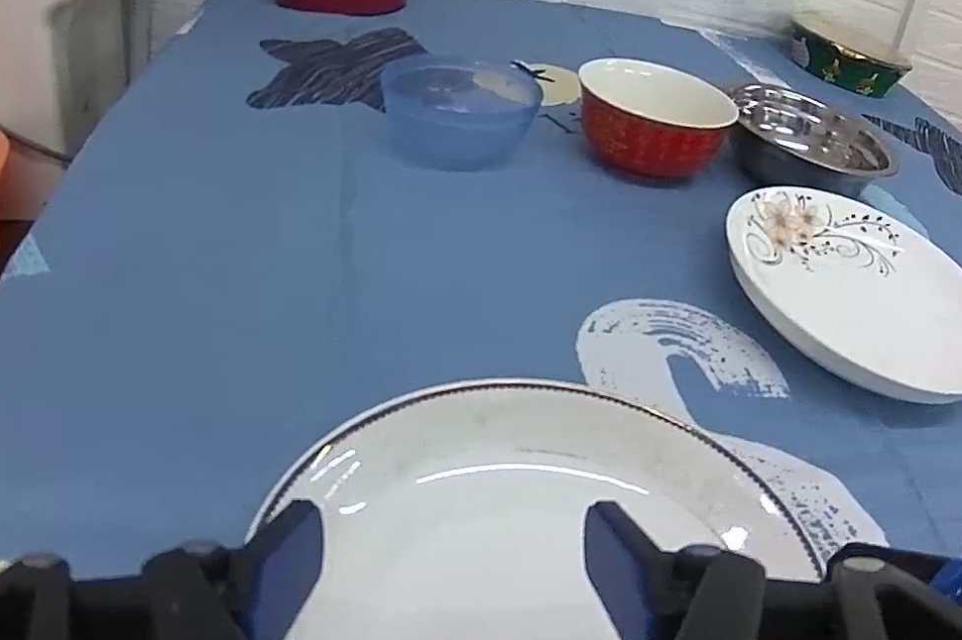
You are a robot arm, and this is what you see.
Pushing it toward the image centre, which direction does the white plate seen at column 872, row 301 go: right or left? left
Someone directly in front of the camera, looking back at it, wants to face the white plate seen at column 872, row 301. Should they turn left or right? left
